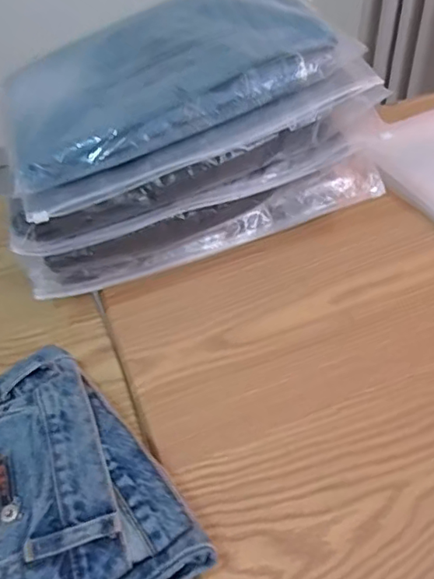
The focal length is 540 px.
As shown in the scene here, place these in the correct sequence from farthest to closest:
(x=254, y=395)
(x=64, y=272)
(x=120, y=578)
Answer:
(x=64, y=272), (x=254, y=395), (x=120, y=578)

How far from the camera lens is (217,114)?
19.31 inches

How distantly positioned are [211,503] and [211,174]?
0.948 feet

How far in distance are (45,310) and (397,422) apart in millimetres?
357

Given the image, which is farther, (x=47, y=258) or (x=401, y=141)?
(x=401, y=141)

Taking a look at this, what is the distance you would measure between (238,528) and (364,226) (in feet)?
1.178

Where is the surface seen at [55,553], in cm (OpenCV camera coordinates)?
(-10.0, 16.5, 34.8)

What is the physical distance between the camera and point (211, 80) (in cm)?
49.6

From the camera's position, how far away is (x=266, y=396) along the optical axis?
47.8 centimetres

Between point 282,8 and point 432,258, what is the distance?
303mm

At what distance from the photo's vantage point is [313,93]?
504 mm

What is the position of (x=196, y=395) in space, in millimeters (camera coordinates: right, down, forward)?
(-18, 94, 487)

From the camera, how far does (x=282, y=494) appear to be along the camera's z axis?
42.0 centimetres

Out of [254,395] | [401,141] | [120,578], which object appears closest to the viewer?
[120,578]

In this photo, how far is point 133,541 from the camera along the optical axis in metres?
0.362

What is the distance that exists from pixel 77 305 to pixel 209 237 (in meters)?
0.153

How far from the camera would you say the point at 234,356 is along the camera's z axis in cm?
51.1

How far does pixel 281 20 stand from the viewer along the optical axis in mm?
531

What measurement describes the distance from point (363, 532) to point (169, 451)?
16.3 centimetres

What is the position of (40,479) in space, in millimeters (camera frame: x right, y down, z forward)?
(-123, 133, 389)

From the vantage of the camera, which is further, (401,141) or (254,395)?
(401,141)

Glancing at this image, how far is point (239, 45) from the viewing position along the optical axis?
51.3cm

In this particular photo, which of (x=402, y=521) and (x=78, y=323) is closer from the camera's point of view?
(x=402, y=521)
